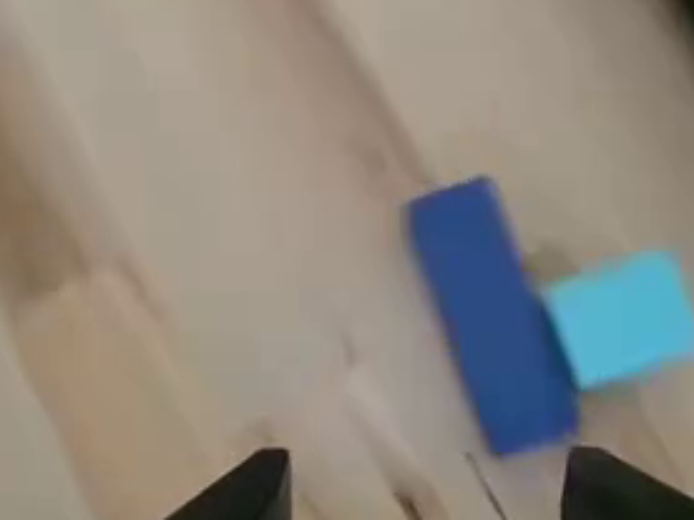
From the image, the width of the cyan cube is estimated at 0.039 m.
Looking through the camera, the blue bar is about 0.230 m away.
